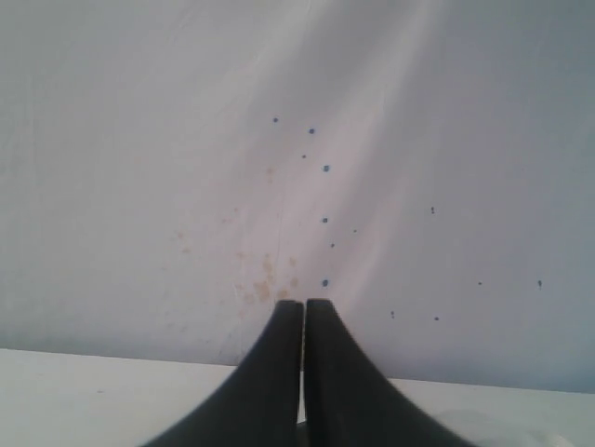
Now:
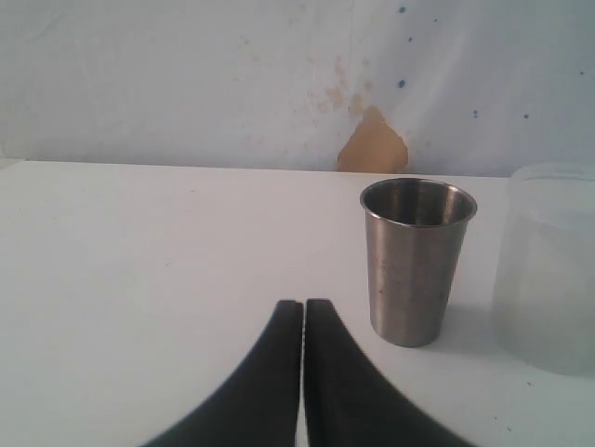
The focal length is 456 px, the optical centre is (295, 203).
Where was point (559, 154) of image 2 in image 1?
[470, 357]
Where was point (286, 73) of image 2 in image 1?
[216, 265]
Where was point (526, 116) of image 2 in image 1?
[436, 319]
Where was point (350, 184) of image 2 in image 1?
hidden
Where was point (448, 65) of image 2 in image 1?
[367, 270]
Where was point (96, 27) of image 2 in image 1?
[27, 211]
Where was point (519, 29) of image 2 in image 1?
[426, 244]
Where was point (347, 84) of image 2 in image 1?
[274, 279]
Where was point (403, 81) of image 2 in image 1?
[326, 280]
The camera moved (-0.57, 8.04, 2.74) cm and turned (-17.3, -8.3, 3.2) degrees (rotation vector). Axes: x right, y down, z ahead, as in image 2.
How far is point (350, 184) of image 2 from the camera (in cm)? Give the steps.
In image 1: hidden, so can't triangulate
Depth ≈ 69.8 cm
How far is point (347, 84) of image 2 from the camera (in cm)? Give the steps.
In image 1: (274, 279)
Lens distortion: small
With the camera's turn undone = (274, 279) rotated by (17.3, 8.3, -3.2) degrees = (341, 139)
Parallax in y = 139 − 84 = 55 px
Pixels from centre = 139 − 203 = -64 px
Depth = (focal length × move down − pixels from centre × move ahead) / parallax = (456 × 8.04 − (-64) × 2.74) / 55 = (3666.24 − (-175.36)) / 55 = 3841.6 / 55 = 69.8 cm
